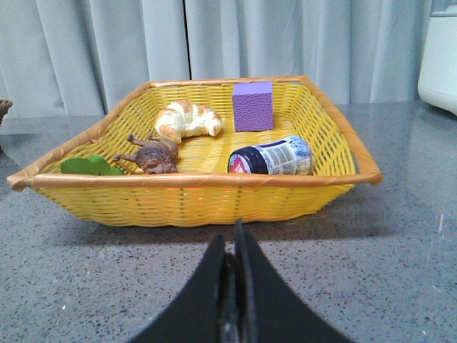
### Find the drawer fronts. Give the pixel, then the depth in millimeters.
Drawer fronts not visible.

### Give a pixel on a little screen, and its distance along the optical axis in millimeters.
Not visible.

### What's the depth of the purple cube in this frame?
526 mm.

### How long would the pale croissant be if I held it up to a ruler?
95 mm.

